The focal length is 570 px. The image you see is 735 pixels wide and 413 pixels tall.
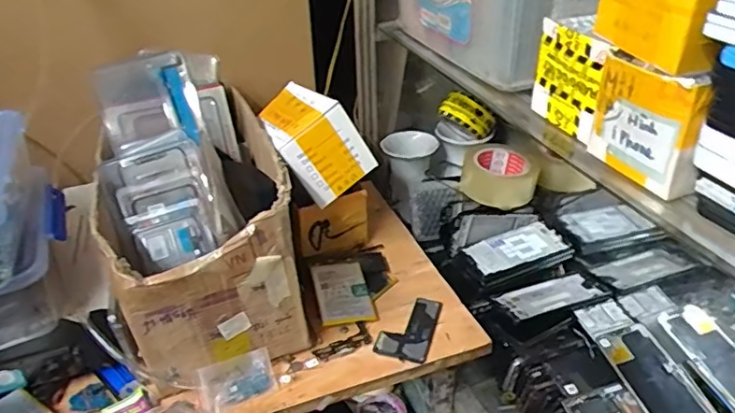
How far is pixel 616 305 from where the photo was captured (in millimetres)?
794

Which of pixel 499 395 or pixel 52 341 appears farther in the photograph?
pixel 499 395

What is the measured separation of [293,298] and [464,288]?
317 millimetres

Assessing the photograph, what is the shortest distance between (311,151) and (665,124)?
1.265 feet

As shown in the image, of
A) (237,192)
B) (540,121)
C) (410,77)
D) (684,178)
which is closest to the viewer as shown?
(684,178)

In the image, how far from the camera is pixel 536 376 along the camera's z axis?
728 mm

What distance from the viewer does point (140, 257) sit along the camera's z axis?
0.626 metres

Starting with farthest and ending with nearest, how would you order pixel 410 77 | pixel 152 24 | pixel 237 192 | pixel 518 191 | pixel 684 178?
pixel 410 77
pixel 152 24
pixel 518 191
pixel 237 192
pixel 684 178

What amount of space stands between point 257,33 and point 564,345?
2.613 ft

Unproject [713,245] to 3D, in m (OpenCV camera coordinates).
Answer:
(0.258, 0.029, 0.426)

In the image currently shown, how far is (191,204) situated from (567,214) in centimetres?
58.3

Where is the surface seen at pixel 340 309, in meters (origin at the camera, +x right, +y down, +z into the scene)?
(-0.032, 0.122, 0.675)

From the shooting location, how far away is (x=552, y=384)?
712 mm

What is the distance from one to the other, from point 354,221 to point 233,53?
0.553m

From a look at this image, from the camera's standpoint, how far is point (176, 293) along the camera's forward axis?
0.523 meters

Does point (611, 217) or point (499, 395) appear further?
point (611, 217)

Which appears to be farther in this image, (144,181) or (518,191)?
(518,191)

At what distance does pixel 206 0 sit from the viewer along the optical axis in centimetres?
94.4

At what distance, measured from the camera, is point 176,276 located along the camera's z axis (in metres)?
0.509

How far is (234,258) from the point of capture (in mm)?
530

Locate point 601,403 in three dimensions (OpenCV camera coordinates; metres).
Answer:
(0.276, 0.232, 0.673)

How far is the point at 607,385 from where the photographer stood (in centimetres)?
68.6

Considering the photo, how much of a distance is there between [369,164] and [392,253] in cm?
14.0
